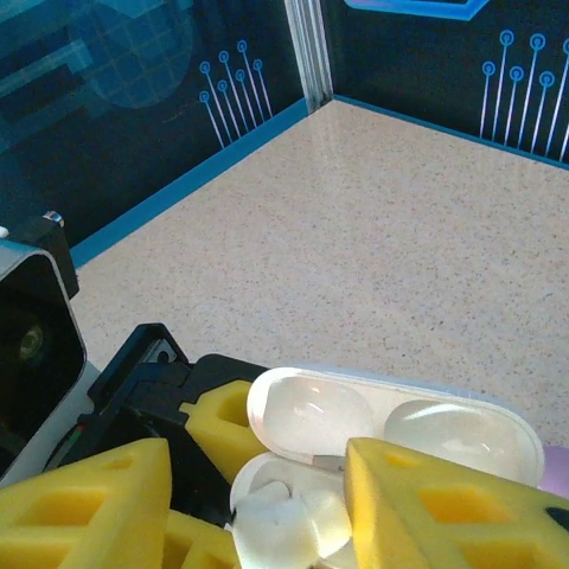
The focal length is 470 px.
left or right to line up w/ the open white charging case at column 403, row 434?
Right

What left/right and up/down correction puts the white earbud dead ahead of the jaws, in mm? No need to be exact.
Right: 4 mm; down: 5 mm

